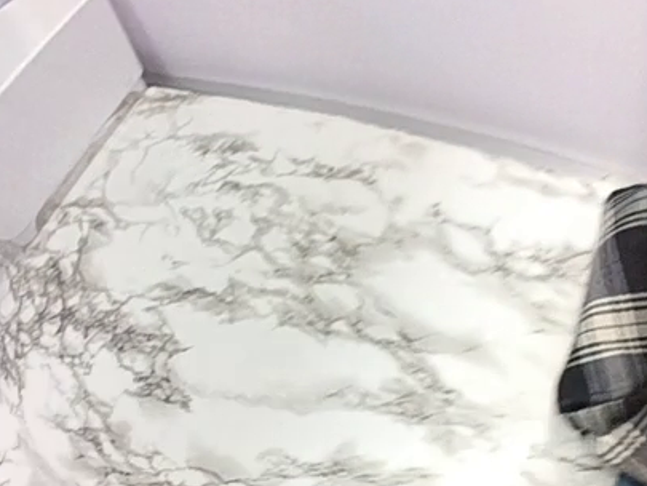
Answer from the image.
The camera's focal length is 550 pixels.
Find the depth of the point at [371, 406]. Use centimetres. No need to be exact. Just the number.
38
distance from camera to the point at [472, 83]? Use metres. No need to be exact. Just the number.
0.46
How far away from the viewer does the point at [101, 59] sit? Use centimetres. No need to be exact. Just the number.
62
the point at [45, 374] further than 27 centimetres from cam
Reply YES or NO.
YES
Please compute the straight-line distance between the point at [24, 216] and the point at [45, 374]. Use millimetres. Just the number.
209
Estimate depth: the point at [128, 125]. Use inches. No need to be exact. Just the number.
27
